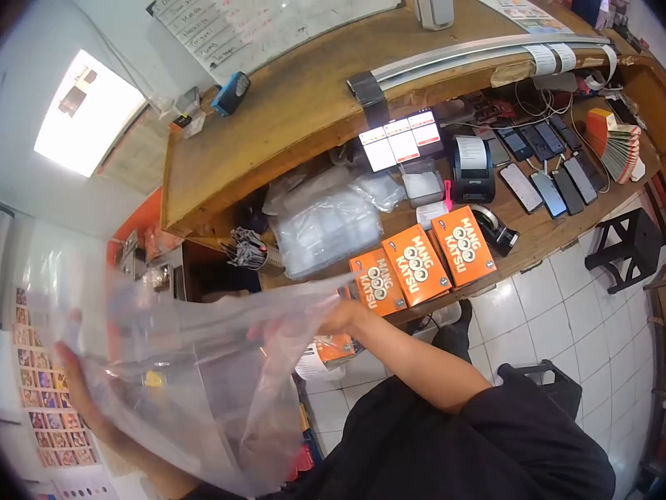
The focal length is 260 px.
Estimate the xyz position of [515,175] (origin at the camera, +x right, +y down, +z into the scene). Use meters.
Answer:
(0.569, -0.233, 0.623)

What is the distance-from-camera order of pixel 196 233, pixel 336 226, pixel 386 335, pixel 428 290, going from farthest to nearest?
pixel 336 226 → pixel 196 233 → pixel 428 290 → pixel 386 335

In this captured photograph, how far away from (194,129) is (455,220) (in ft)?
2.372

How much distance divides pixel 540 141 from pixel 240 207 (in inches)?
42.33

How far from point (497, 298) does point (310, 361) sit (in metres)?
1.158

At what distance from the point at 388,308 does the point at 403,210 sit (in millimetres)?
298

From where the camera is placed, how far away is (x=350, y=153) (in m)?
0.718

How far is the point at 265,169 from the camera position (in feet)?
1.554

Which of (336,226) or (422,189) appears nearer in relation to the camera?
(422,189)

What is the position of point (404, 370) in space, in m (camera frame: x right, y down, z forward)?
(0.104, 0.178, 0.339)

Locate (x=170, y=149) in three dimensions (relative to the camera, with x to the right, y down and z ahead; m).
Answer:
(-0.491, -0.303, 0.614)

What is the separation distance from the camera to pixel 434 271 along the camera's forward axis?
55.9cm

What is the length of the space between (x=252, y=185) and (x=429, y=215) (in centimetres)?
45.7

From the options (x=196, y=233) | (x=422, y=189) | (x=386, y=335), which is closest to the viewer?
(x=386, y=335)

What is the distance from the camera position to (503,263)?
1.940ft

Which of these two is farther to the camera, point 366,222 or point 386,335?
point 366,222

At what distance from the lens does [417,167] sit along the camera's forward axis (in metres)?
0.715

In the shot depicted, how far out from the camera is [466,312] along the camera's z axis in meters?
1.203

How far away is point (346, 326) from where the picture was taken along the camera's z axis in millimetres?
362

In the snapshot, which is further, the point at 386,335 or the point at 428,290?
the point at 428,290

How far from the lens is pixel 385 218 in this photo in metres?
0.755

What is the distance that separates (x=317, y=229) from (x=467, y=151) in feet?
1.708

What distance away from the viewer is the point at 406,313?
0.640m
